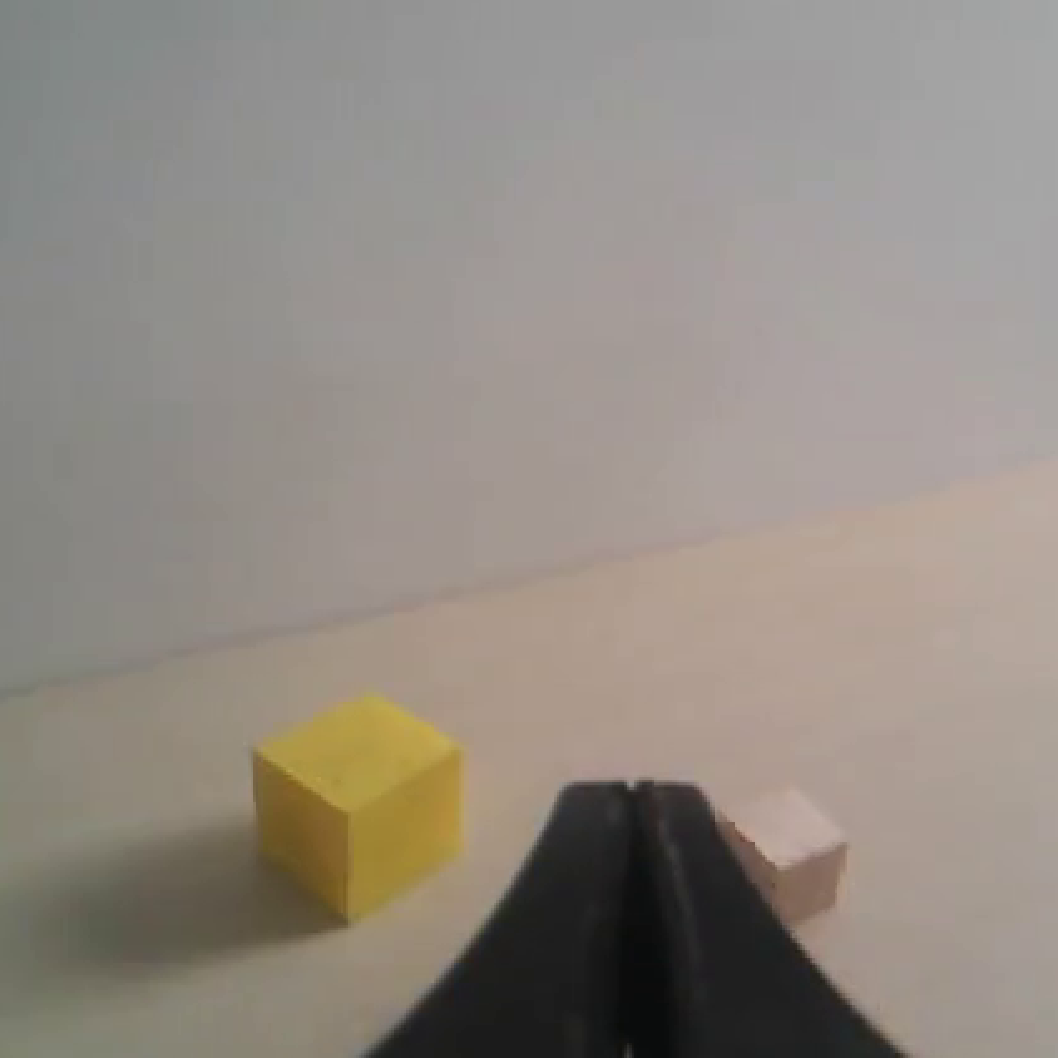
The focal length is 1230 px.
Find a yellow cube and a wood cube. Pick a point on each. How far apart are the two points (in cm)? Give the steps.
Yellow cube: pixel (359, 788), depth ≈ 48.0 cm
Wood cube: pixel (788, 846), depth ≈ 50.1 cm
Offset in the image plane ≈ 17.1 cm
Depth offset = 50.1 − 48.0 = 2.1 cm
Distance = √(offset in the image plane² + depth offset²) = √(17.1² + 2.1²) = 17.2 cm
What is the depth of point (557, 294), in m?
0.68
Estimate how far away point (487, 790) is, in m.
0.58
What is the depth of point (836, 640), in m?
0.72
